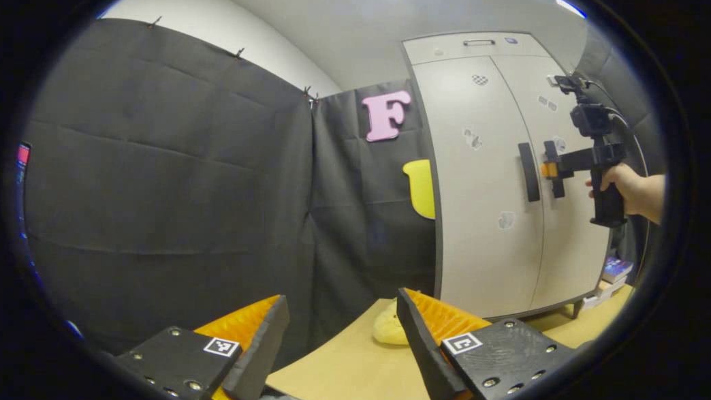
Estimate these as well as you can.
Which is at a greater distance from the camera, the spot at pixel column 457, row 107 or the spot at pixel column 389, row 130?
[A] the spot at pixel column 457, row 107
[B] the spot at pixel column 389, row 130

B

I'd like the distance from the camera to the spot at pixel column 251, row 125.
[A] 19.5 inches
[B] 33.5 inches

B

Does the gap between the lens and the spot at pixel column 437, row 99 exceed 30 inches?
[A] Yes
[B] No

B

